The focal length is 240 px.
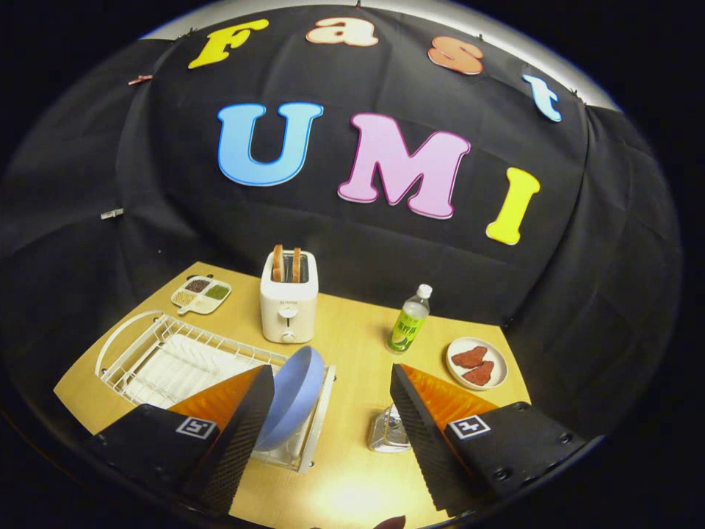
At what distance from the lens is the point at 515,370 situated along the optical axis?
20.35 inches

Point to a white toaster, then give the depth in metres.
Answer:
(289, 305), 0.455 metres

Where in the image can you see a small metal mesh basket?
[386, 434]

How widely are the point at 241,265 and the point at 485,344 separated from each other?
2.757 ft

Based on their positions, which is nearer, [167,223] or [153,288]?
[167,223]

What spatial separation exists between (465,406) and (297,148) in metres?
0.73

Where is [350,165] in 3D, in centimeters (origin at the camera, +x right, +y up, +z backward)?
(-0.2, 32.3, -63.3)

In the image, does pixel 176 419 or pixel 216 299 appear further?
pixel 216 299

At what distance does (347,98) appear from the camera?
0.54 m

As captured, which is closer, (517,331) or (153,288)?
(153,288)

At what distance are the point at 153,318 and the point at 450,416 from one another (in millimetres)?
674

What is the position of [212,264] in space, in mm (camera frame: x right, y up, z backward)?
(-515, 3, -784)

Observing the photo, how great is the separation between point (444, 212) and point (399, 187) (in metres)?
0.17

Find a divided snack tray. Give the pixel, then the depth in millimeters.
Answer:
[201, 294], 583 millimeters

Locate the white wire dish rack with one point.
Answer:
(155, 346)

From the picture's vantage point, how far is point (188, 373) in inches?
13.99

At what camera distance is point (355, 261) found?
0.76 meters

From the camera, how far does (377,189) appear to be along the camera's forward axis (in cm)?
66.4

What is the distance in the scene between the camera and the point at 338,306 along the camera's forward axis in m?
0.68

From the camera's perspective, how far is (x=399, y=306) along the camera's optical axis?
837mm

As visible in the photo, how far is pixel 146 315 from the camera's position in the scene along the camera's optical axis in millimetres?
449

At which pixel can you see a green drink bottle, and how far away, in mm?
(409,319), 497 mm

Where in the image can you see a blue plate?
[296,397]
